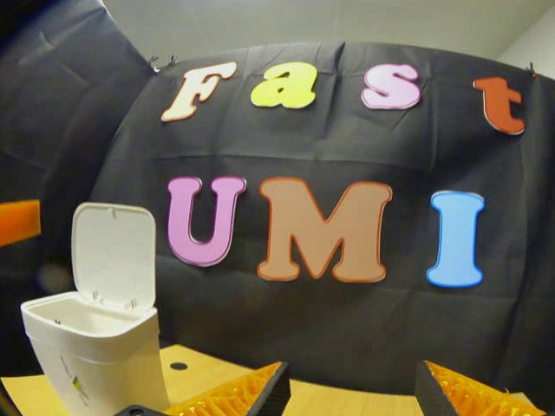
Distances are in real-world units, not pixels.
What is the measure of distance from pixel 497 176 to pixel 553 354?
66.0 centimetres

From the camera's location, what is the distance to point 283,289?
74.7 centimetres

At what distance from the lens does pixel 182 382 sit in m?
0.57

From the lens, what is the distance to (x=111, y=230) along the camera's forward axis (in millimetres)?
433

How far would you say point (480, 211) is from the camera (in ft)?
2.06

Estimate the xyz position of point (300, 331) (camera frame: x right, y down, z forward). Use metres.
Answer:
(0.051, 0.376, 0.707)

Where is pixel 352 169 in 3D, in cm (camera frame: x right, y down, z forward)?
(19.9, -12.4, 75.9)

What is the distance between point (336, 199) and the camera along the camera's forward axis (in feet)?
2.47

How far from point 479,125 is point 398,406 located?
95.1cm

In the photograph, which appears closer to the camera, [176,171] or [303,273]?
[303,273]

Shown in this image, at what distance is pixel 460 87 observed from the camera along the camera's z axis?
0.78m

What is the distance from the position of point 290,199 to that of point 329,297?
31.7 cm

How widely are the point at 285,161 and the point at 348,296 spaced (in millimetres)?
468

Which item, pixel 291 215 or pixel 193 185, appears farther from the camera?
pixel 193 185

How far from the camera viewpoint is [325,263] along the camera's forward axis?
0.72 m

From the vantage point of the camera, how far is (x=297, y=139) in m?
0.86

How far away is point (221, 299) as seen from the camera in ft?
2.66

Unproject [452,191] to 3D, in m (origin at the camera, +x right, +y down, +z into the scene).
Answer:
(0.465, -0.072, 0.674)

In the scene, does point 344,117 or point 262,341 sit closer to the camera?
point 262,341

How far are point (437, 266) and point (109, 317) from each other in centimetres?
74.9

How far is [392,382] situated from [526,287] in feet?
1.61
